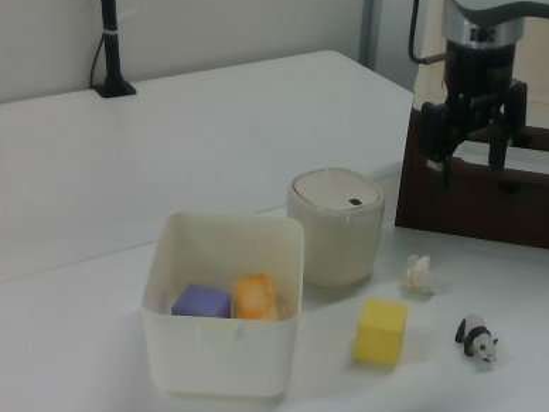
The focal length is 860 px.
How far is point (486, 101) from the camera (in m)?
0.97
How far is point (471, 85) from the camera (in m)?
0.93
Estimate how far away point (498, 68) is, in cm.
92.1
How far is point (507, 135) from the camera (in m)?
1.02
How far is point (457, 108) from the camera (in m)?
0.95
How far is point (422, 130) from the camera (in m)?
0.96
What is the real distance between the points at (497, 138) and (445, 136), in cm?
8.5
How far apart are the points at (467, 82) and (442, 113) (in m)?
0.04
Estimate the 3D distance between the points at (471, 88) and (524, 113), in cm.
11.5
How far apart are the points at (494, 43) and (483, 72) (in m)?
0.04
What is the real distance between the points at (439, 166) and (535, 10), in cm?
27.5
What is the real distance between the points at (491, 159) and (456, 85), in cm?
14.1
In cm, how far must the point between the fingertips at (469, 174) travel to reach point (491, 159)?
4.5
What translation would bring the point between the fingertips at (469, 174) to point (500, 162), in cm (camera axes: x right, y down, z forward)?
3.9, -1.7, 1.4
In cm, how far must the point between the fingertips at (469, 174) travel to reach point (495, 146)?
5.0
